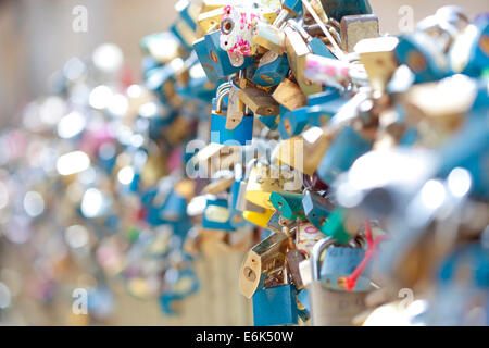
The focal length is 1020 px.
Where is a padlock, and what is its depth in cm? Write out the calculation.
Pixel: (330, 298)
Edge pixels: (313, 248), (342, 324)
Apparent span = √((342 − 313)² + (324 − 248)²) = 81 px
Real span ≈ 5.7 cm
Depth = focal length × real span ÷ apparent span = 1020 × 5.7 ÷ 81 = 71.8 cm
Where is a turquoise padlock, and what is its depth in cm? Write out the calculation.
Pixel: (342, 153)
Edge pixels: (321, 178), (359, 134)
Apparent span = √((359 − 321)² + (178 − 134)²) = 58 px
Real span ≈ 3.9 cm
Depth = focal length × real span ÷ apparent span = 1020 × 3.9 ÷ 58 = 68.6 cm
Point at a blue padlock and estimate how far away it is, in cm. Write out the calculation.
Pixel: (216, 58)
Edge pixels: (196, 41), (237, 71)
Apparent span = √((237 − 196)² + (71 − 41)²) = 51 px
Real span ≈ 4.3 cm
Depth = focal length × real span ÷ apparent span = 1020 × 4.3 ÷ 51 = 86.0 cm
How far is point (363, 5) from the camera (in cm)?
82.8
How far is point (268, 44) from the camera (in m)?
0.81
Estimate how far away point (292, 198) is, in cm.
81.9
